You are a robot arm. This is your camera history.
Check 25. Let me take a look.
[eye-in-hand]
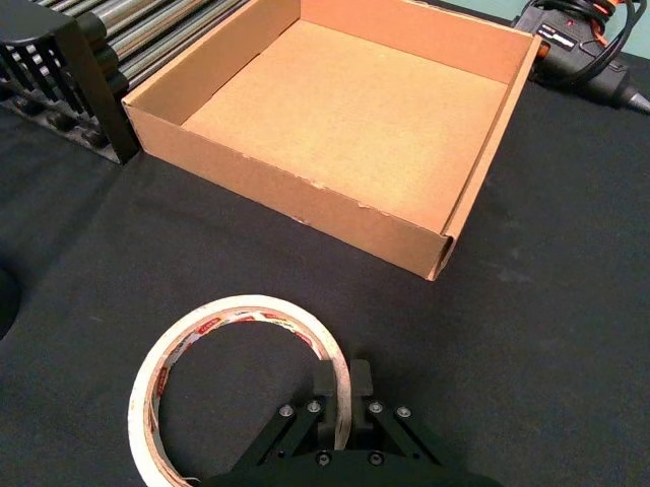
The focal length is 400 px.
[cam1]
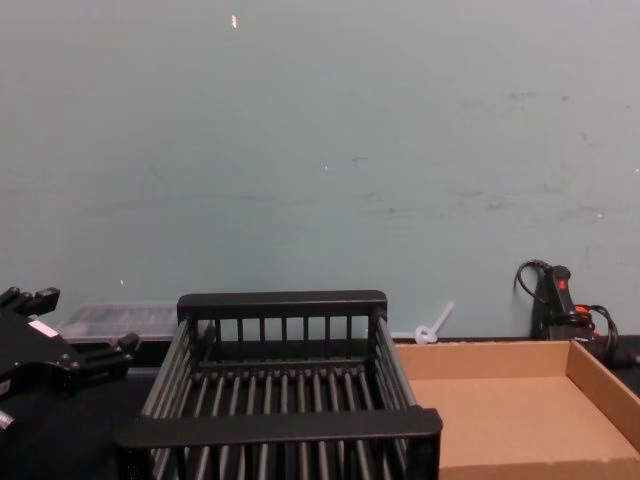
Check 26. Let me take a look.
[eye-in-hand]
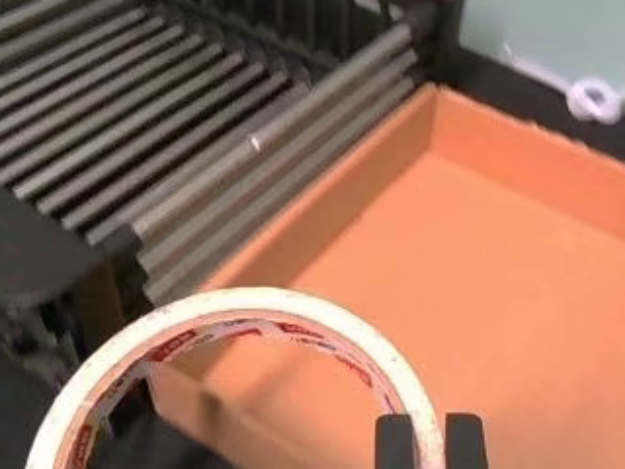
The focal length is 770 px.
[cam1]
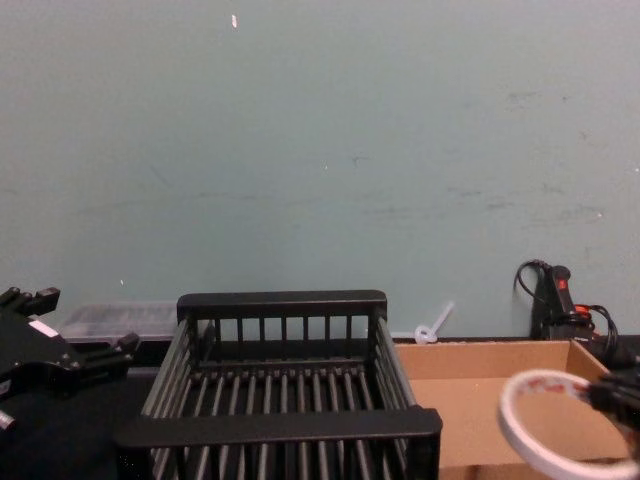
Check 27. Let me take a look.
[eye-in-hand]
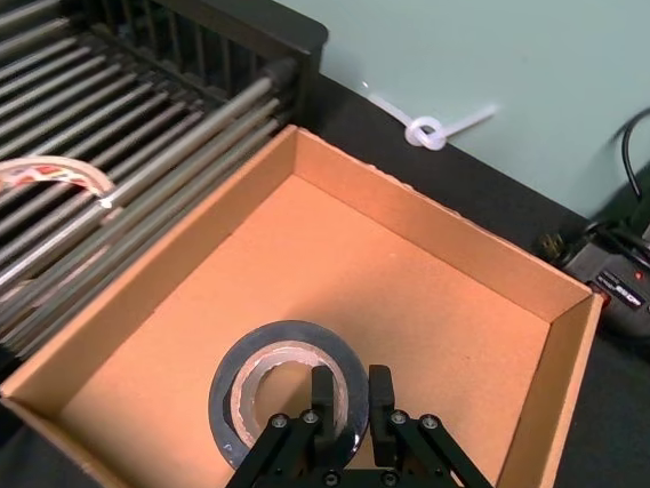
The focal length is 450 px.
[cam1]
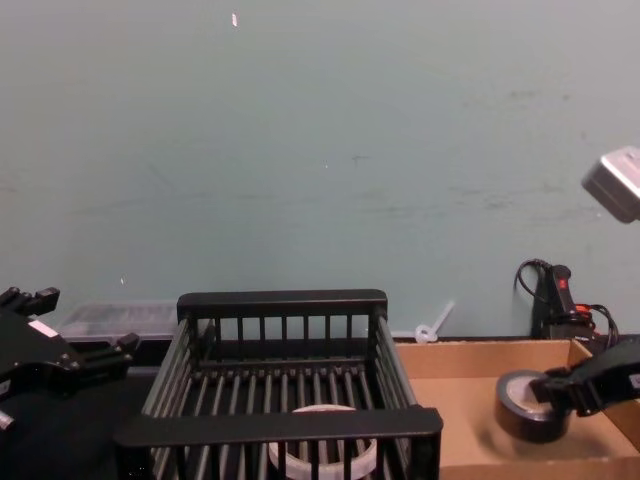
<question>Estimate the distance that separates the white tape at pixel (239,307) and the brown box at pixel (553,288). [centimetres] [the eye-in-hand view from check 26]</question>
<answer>18.7</answer>
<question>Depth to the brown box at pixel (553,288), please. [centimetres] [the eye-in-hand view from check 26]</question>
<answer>33.3</answer>
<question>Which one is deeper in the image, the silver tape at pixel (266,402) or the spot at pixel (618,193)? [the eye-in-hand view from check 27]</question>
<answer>spot at pixel (618,193)</answer>
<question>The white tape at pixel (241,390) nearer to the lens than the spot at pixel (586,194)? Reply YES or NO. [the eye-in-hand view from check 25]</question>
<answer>YES</answer>
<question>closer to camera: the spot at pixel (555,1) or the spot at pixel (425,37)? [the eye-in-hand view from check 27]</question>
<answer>spot at pixel (555,1)</answer>
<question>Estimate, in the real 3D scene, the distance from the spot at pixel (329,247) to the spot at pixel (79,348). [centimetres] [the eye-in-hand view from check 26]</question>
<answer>12.9</answer>
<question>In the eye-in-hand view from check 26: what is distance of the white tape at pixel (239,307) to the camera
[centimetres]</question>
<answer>19.4</answer>
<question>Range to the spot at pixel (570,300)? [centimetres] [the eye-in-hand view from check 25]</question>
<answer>20.6</answer>
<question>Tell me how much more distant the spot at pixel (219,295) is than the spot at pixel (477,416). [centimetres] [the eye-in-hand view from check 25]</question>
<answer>2.9</answer>
